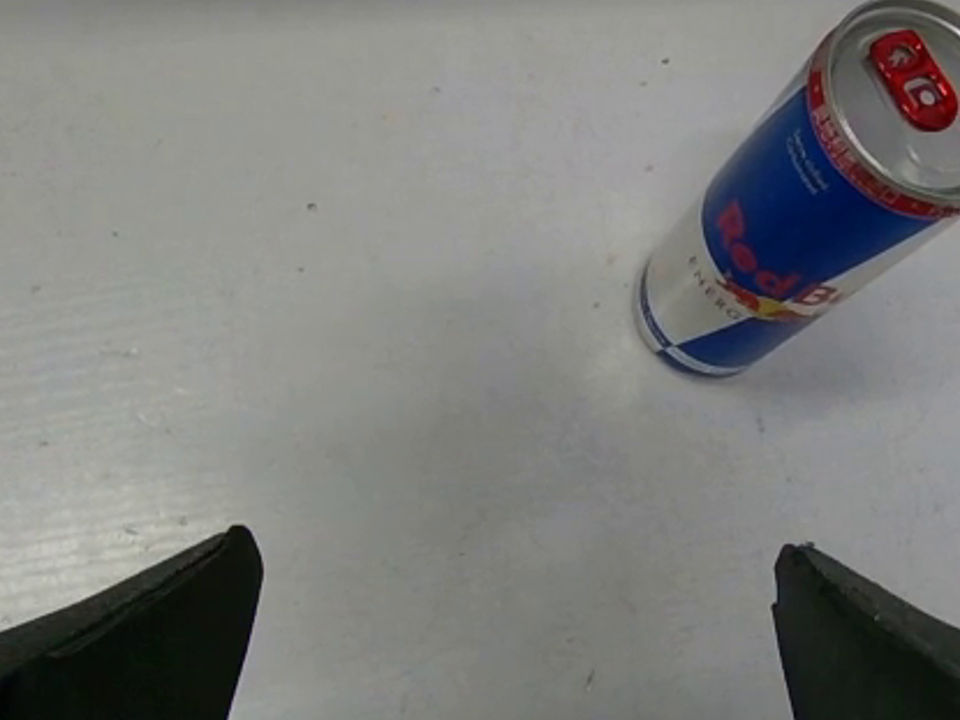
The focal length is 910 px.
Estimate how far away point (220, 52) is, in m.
0.30
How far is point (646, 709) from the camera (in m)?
0.29
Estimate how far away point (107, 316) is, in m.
0.28
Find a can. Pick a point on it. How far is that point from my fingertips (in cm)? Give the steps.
Where the fingertips would meet: at (513, 560), depth ≈ 14.9 cm
Can: at (894, 133), depth ≈ 19.9 cm
Forward = object depth − fingertip depth = 19.9 − 14.9 = 5.0 cm
Right of the fingertips ≈ 8.2 cm
Down from the fingertips ≈ -8.8 cm
Straight-line distance = √(forward² + right² + down²) = √(5.0² + 8.2² + (-8.8)²) = 13.0 cm
